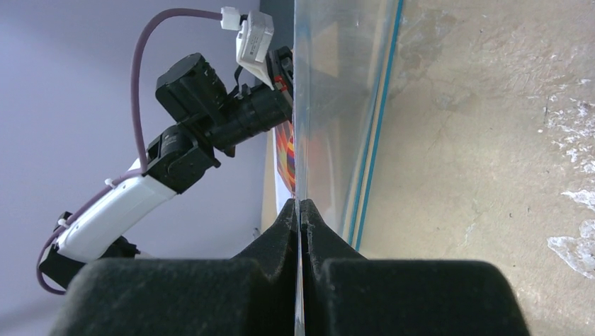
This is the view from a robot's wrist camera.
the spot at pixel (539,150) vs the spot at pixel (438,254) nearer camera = spot at pixel (539,150)
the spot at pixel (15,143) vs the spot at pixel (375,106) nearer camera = spot at pixel (375,106)
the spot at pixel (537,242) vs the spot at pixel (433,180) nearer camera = spot at pixel (537,242)
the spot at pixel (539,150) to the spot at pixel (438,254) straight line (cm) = 14
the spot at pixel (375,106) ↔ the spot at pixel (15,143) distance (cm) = 83
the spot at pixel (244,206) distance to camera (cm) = 94
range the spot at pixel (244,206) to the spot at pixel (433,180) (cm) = 70
